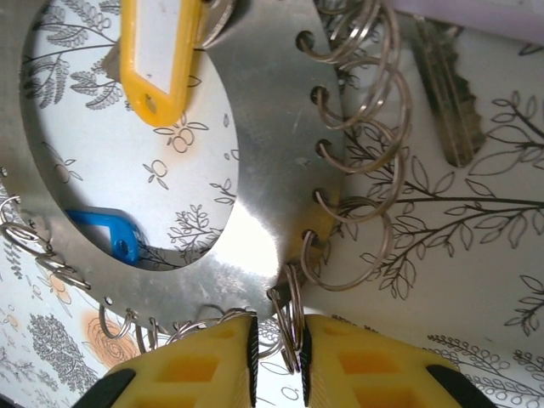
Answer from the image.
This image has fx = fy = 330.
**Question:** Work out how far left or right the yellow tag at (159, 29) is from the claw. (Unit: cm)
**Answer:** Left: 2.9 centimeters.

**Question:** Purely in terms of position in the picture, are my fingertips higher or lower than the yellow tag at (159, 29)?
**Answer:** Lower.

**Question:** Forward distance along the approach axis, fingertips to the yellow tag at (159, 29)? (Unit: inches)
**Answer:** Approx. 0.8 inches.

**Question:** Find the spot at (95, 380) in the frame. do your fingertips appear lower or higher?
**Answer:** Higher.

